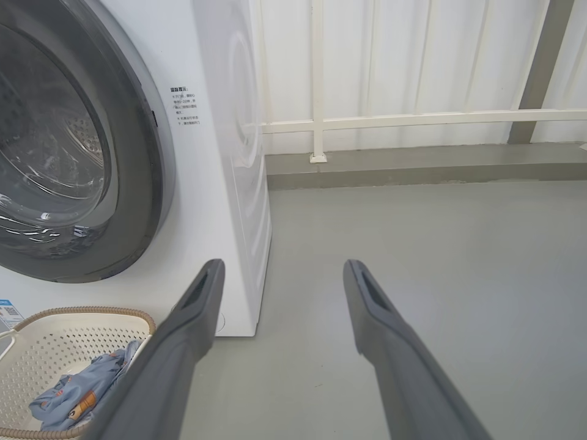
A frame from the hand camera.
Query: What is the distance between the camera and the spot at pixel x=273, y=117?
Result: around 120.9 cm
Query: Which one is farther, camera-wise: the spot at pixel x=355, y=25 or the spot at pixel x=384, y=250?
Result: the spot at pixel x=355, y=25
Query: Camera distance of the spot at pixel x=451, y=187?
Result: around 115.8 cm
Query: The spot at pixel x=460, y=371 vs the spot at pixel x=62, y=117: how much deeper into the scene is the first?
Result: around 13.1 cm
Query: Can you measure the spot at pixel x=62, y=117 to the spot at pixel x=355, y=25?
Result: around 98.9 cm
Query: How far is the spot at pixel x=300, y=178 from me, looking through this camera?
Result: around 118.7 cm
